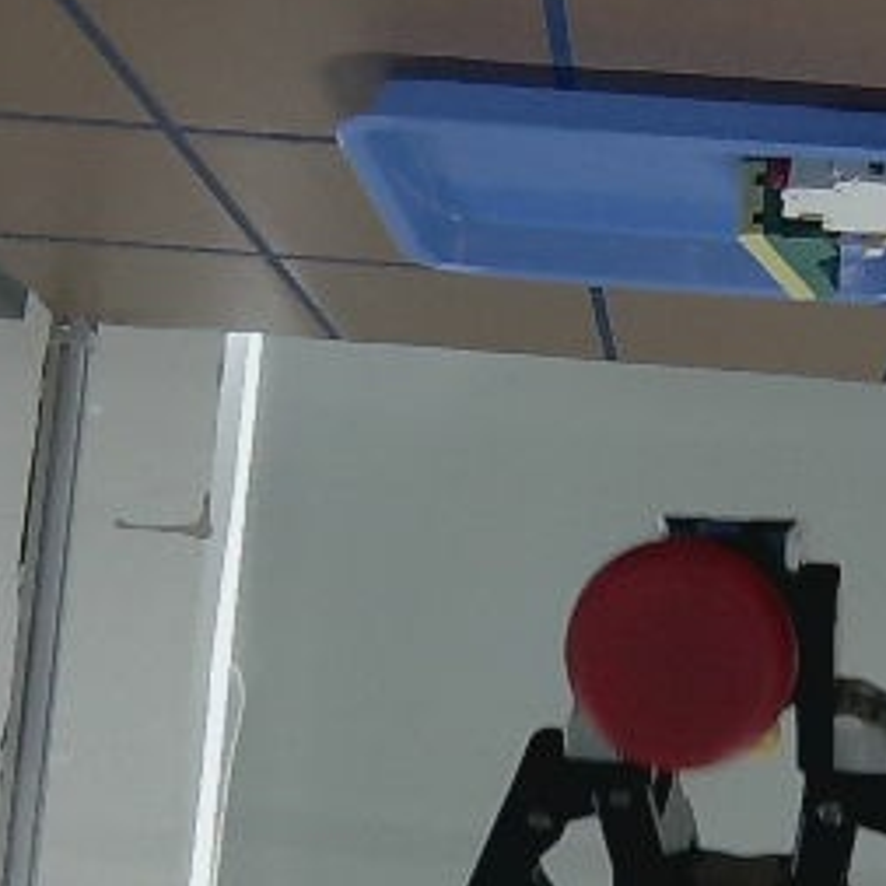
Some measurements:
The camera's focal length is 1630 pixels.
<question>The red cap at (x=681, y=628): how wide?</question>
<answer>The real width of the red cap at (x=681, y=628) is roughly 5.1 centimeters.</answer>
